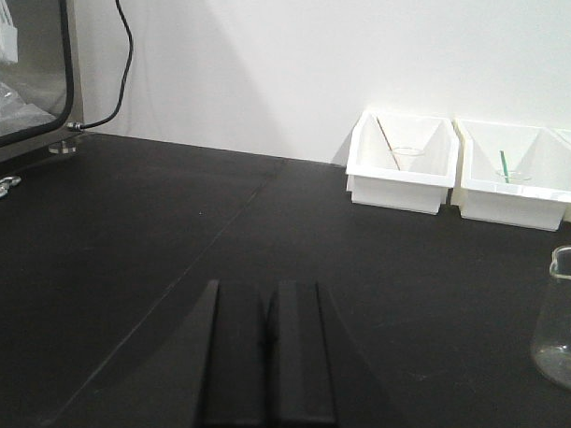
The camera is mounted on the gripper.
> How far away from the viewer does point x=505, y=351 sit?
It's about 41.9 centimeters away.
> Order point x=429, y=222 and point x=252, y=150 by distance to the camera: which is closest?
Point x=429, y=222.
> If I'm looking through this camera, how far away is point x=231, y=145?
96.1 centimeters from the camera.
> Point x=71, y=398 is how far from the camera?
Around 33.1 centimeters.
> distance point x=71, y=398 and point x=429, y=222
Looks like 51.6 centimeters.
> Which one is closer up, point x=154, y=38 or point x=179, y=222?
Looks like point x=179, y=222.
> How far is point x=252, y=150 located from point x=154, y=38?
It's about 29.8 centimeters.
